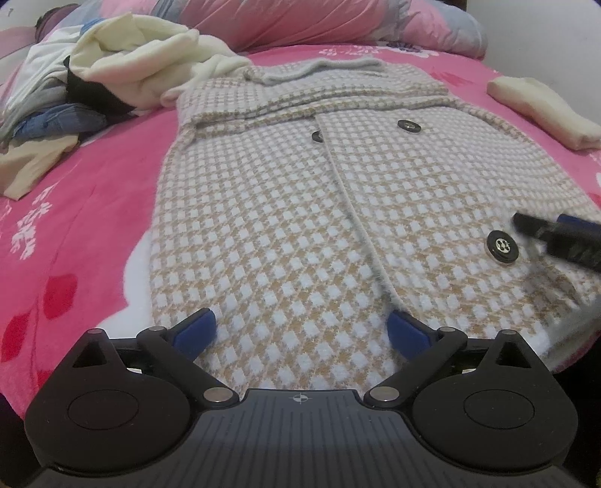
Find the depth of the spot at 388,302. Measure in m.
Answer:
~0.147 meters
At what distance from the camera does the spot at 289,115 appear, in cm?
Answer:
~30.6 centimeters
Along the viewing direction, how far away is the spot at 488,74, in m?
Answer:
~0.589 meters
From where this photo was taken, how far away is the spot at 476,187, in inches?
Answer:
~7.9 inches
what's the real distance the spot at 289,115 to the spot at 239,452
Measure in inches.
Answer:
~12.9 inches
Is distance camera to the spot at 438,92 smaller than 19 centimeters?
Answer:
no
